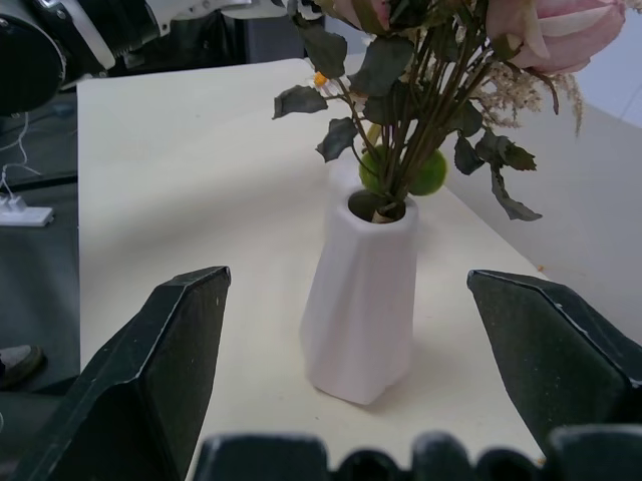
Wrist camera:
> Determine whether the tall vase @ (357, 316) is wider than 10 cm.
no
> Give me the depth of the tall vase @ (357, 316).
~0.225 m
